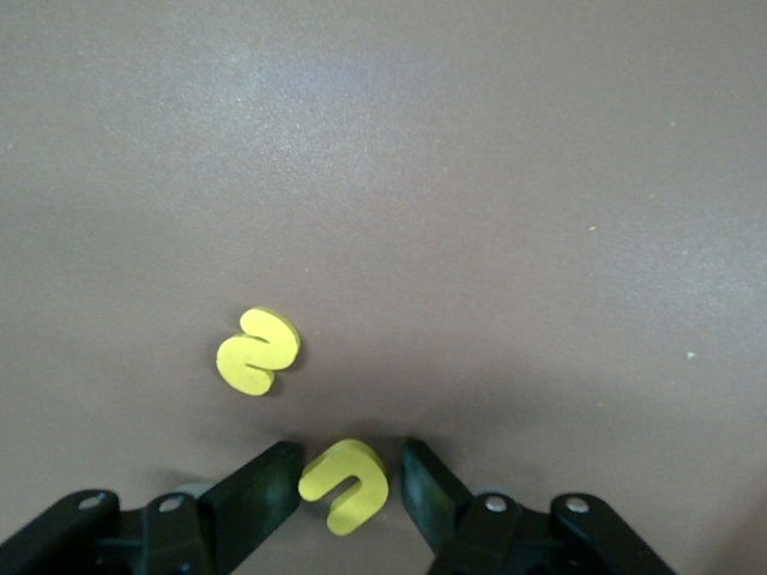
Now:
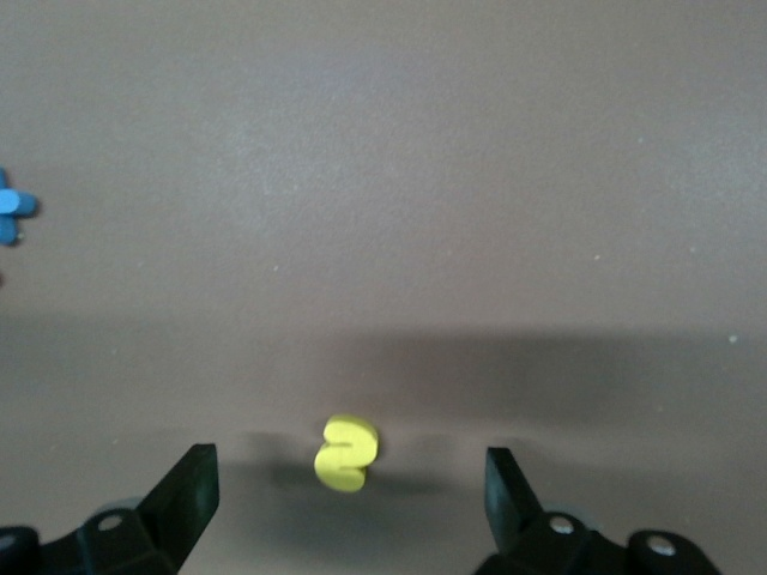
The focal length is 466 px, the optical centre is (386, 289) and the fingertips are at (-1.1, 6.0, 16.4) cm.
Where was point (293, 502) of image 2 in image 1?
[183, 385]
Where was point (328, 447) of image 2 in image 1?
[242, 336]
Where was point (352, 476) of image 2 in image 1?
[258, 377]
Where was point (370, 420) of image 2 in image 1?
[296, 326]
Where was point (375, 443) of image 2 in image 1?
[295, 348]
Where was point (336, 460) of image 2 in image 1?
[244, 354]
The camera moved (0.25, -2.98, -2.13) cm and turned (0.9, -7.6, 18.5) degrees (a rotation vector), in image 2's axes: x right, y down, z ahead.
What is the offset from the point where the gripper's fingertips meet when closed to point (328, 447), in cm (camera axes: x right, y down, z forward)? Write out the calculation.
In image 1: (242, 336)
Lens distortion: small
Corrected for the turn = (242, 336) rotated by (-0.9, 7.6, -18.5) degrees = (329, 374)
Shift in y = 374 - 447 = -73 px
Pixels from centre = 374 - 289 = 85 px
Depth = (focal length * move down - pixels from centre * move ahead) / shift = (466 * (-2.98) - 85 * (-2.13)) / (-73) = (-1388.68 - (-181.05)) / (-73) = -1207.63 / (-73) = 16.5 cm
Right of the camera = (x - centre x) * depth / focal length = (328 - 386) * 16.5 / 466 = -2.1 cm
Down from the camera = (y - centre y) * depth / focal length = (447 - 289) * 16.5 / 466 = 5.6 cm
Offset = (right, down, depth) - fingertips = (-2.1, 5.6, 16.5) - (-1.1, 6.0, 16.4) = (-1.0, -0.4, 0.1) cm
Would closing now pinch that exact spot? yes
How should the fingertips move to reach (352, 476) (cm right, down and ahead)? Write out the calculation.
In image 1: (258, 377)
Lens distortion: small
Corrected for the turn = (258, 377) rotated by (-0.9, 7.6, -18.5) degrees = (356, 408)
Shift in y = 408 - 476 = -68 px
Pixels from centre = 408 - 289 = 119 px
Depth = (focal length * move down - pixels from centre * move ahead) / shift = (466 * (-2.98) - 119 * (-2.13)) / (-68) = (-1388.68 - (-253.47)) / (-68) = -1135.21 / (-68) = 16.7 cm
Right of the camera = (x - centre x) * depth / focal length = (352 - 386) * 16.7 / 466 = -1.2 cm
Down from the camera = (y - centre y) * depth / focal length = (476 - 289) * 16.7 / 466 = 6.7 cm
Offset = (right, down, depth) - fingertips = (-1.2, 6.7, 16.7) - (-1.1, 6.0, 16.4) = (-0.1, 0.7, 0.3) cm
Would closing now pinch that exact spot? yes
